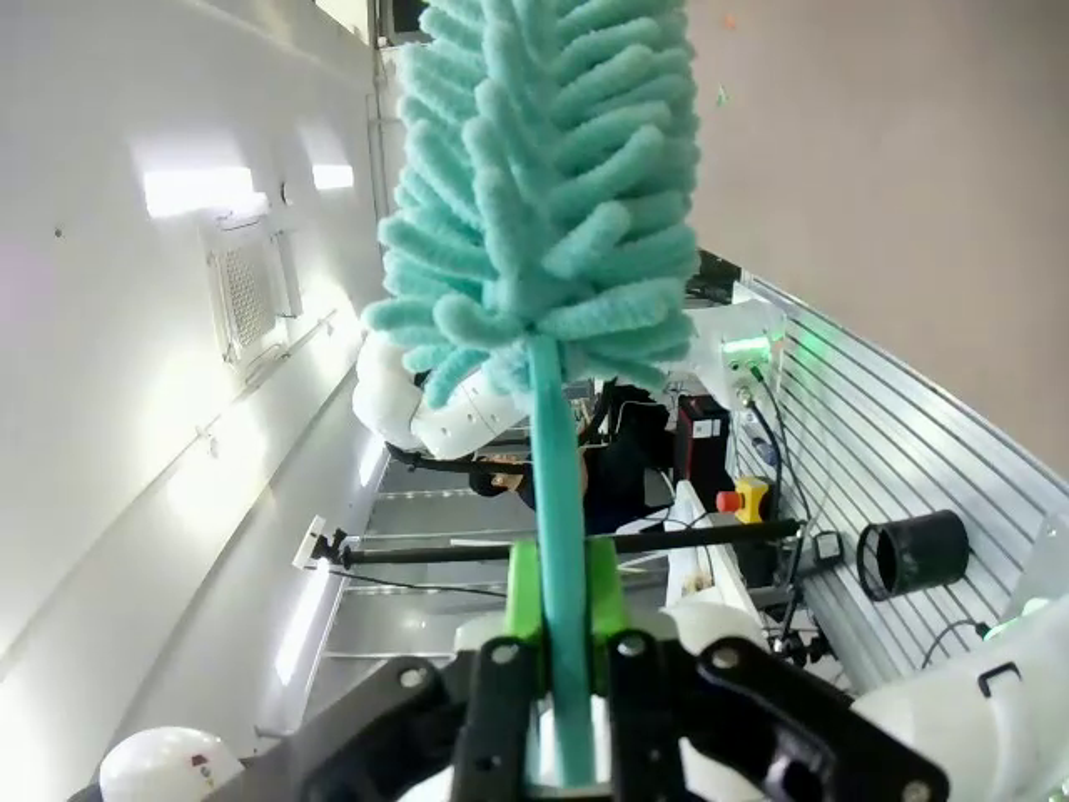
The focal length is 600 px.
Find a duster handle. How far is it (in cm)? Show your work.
Location: (555, 485)
Endpoints: (540, 562), (585, 559)
Size in pixels = sqrt((585 - 540)^2 + (562 - 559)^2) = 45 px
Physical size: about 1.0 cm
Depth = focal length * physical size / size in pixels = 600 * 1.0 / 45 = 13.3 cm
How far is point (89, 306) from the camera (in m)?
1.717
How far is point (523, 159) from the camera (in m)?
0.131
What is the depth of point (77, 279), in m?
1.645
